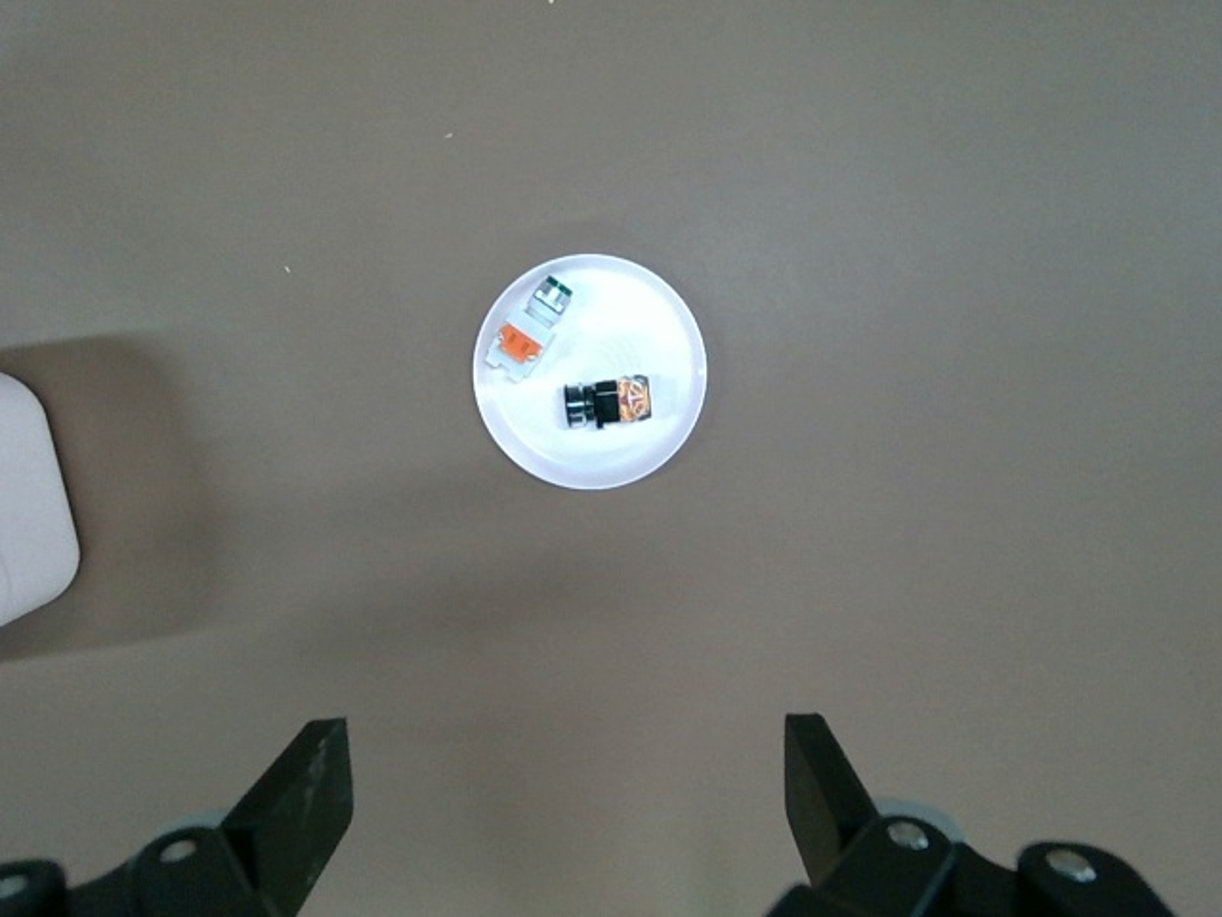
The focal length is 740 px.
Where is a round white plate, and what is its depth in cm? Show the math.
Location: (625, 325)
Opposite edges: (589, 255), (589, 488)
Apparent size = 488 − 255 = 233 px
Real size ≈ 18.4 cm
Distance = focal length × real size ÷ apparent size = 740 × 18.4 ÷ 233 = 58.4 cm
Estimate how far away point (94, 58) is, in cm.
56.9
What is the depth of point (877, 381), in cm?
59.8
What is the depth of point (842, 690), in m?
0.633
